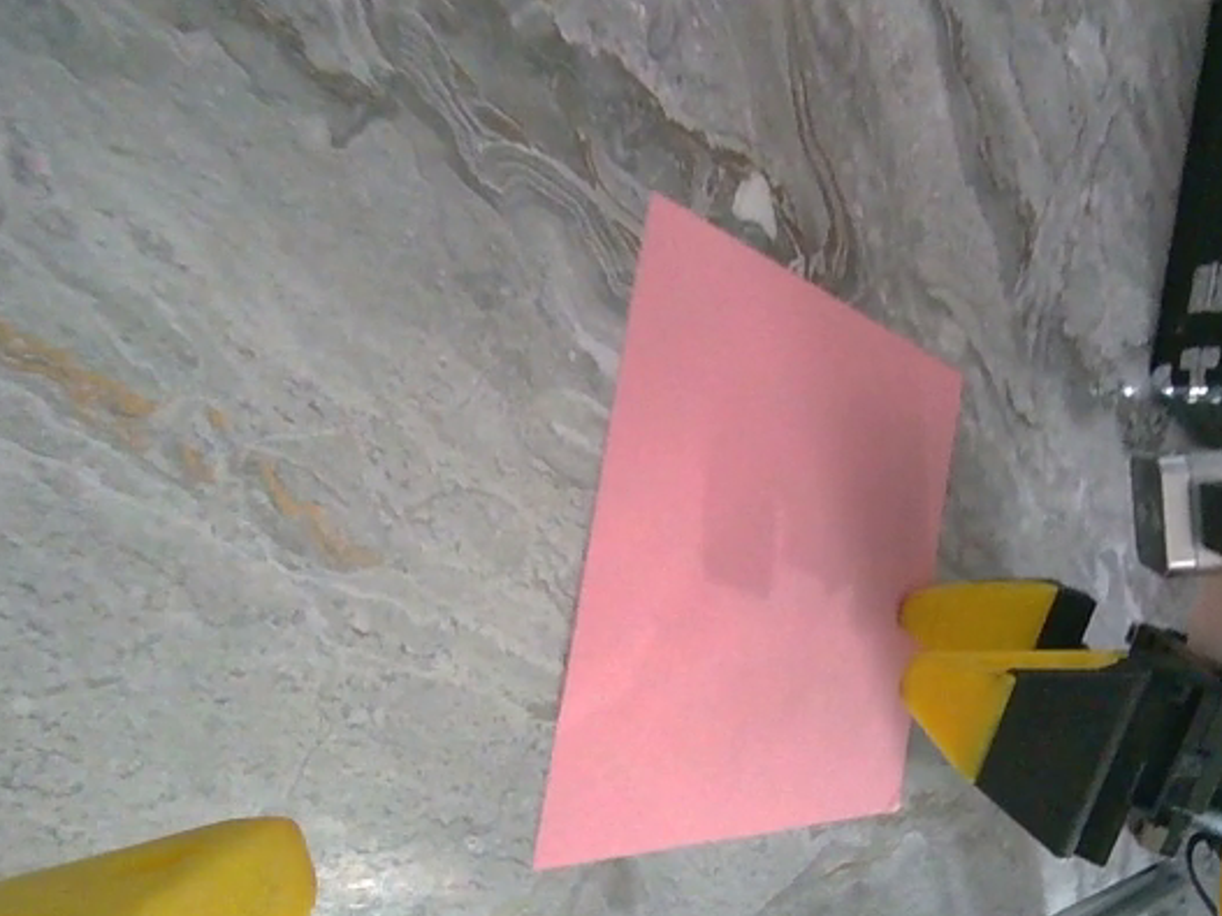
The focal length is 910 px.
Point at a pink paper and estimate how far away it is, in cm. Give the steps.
Location: (780, 432)
Endpoints: (715, 838), (810, 287)
Size in pixels = √((810 - 715)² + (838 - 287)²) = 559 px
Physical size ≈ 18.8 cm
Depth = focal length × physical size / size in pixels = 910 × 18.8 / 559 = 30.6 cm
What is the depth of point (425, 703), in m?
0.22
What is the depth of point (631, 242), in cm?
25.1
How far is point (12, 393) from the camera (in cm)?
15.2
